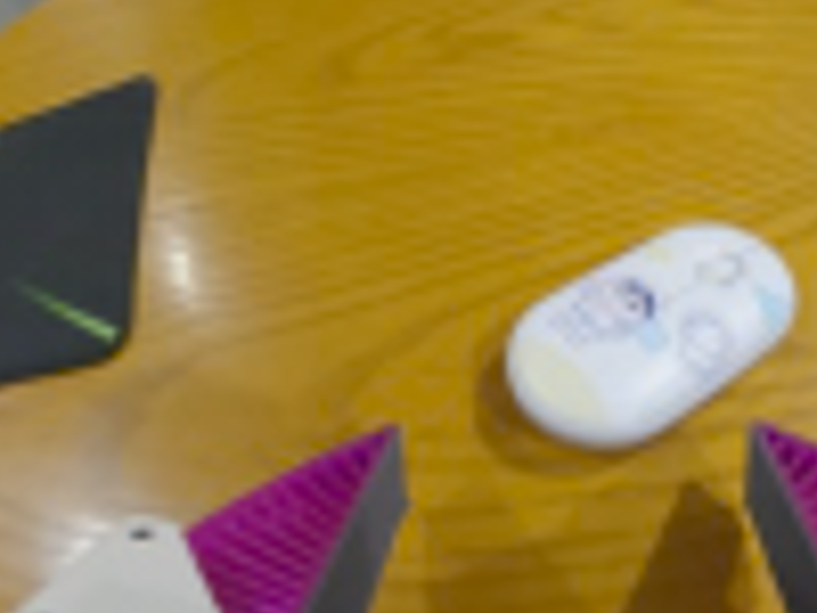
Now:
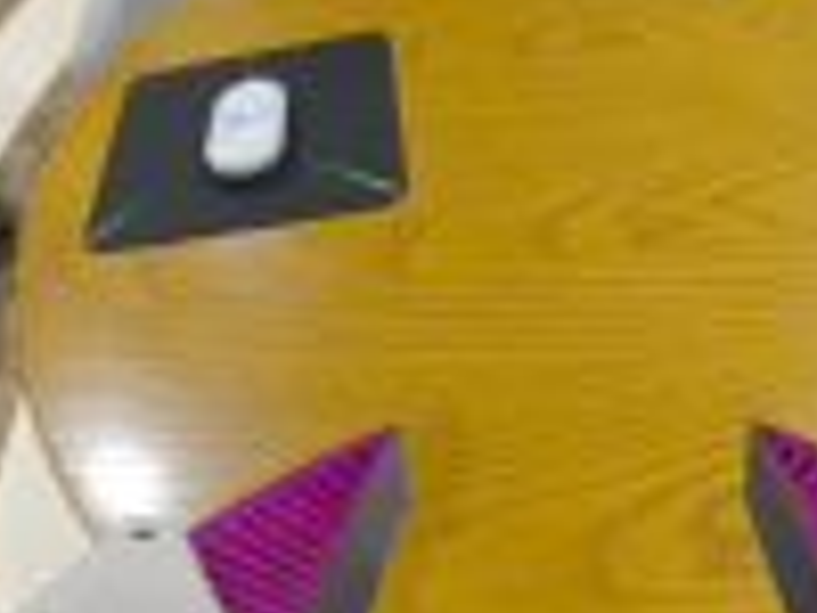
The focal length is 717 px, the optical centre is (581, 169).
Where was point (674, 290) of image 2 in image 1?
[587, 508]
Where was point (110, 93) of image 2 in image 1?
out of view
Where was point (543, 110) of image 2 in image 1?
[359, 170]
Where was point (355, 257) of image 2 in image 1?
[58, 454]
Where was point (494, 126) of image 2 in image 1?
[278, 207]
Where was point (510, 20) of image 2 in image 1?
[330, 34]
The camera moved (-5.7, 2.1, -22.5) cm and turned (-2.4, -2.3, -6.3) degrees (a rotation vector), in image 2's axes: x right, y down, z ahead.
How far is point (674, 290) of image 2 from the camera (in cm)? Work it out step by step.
Match in image 1: (587, 508)
Lens distortion: too large to triangulate
Depth by eye ~ 43.0 cm
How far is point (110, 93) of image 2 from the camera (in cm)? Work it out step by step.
Match in image 1: out of view, so can't triangulate
Depth by eye ~ 53.2 cm
